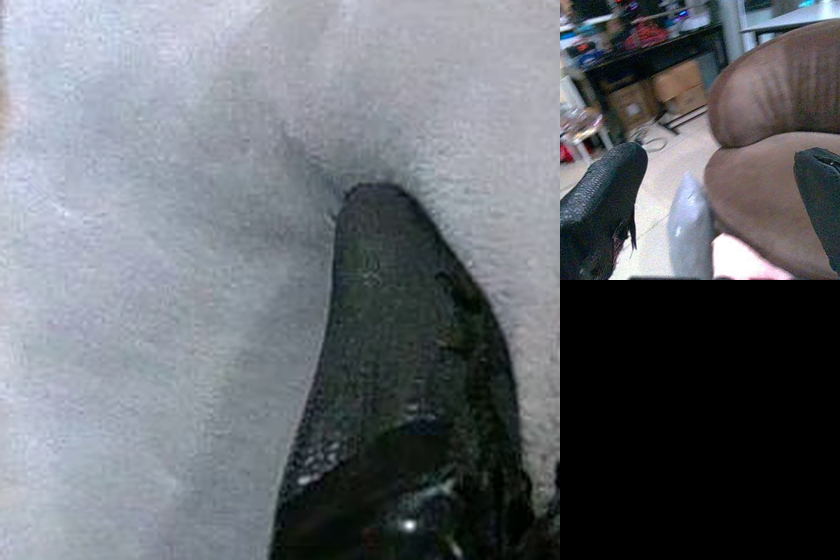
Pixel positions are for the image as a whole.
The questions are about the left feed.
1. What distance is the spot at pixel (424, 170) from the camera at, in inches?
3.1 inches
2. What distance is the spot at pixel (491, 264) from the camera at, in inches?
2.7 inches
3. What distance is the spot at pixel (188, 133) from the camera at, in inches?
4.5 inches
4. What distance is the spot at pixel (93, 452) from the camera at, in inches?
4.9 inches
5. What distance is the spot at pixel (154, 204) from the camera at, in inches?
4.8 inches
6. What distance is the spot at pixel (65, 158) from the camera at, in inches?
5.1 inches
